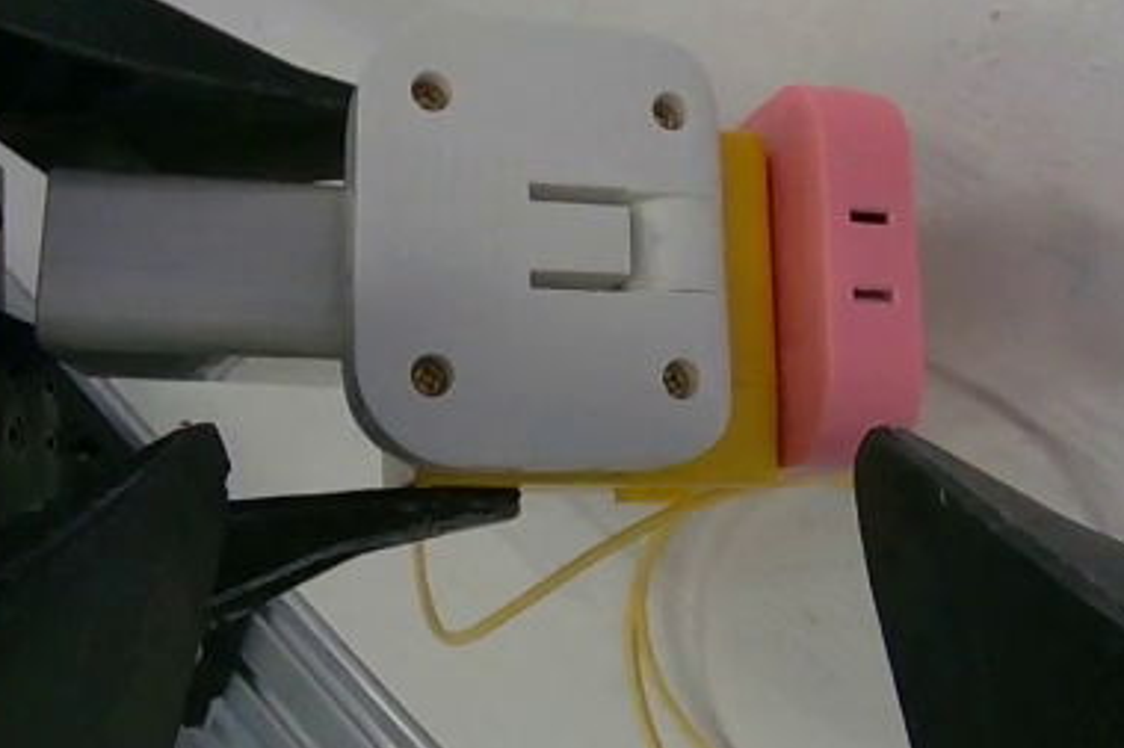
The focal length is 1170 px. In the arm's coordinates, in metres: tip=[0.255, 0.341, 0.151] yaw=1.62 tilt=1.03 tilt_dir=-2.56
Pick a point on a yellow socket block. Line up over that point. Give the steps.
Yellow socket block: pixel (740, 459)
Spot straight below the gripper: (616, 443)
Offset right in the picture ≈ 0.003 m
Offset up in the picture ≈ -0.006 m
Picture right, in the arm's axes = (cos(yaw), sin(yaw)) = (cos(1.62), sin(1.62)) = (-0.049, 0.999)
Picture up, in the arm's axes = (-sin(yaw), cos(yaw)) = (-0.999, -0.049)
Move = offset right × picture right + offset up × picture up = 0.003 × (-0.049, 0.999) + (-0.006) × (-0.999, -0.049) = (0.006, 0.003) m
Target = tip + move = (0.255, 0.341) + (0.006, 0.003) = (0.261, 0.344) m
Length of the move = √(0.006² + 0.003²) = 0.007 m
Lined up already (within 0.02 m)? 0.007 < 0.02, so yes
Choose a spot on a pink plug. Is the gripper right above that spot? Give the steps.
Pink plug: pixel (844, 240)
Spot straight below the gripper: (616, 443)
Offset right in the picture ≈ 0.014 m
Offset up in the picture ≈ 0.028 m
Picture right, in the arm's axes = (cos(yaw), sin(yaw)) = (cos(1.62), sin(1.62)) = (-0.049, 0.999)
Picture up, in the arm's axes = (-sin(yaw), cos(yaw)) = (-0.999, -0.049)
Move = offset right × picture right + offset up × picture up = 0.014 × (-0.049, 0.999) + 0.028 × (-0.999, -0.049) = (-0.029, 0.013) m
Target = tip + move = (0.255, 0.341) + (-0.029, 0.013) = (0.226, 0.354) m
Length of the move = √((-0.029)² + 0.013²) = 0.032 m
Lined up (within 0.02 m)? 0.032 ≥ 0.02, so no
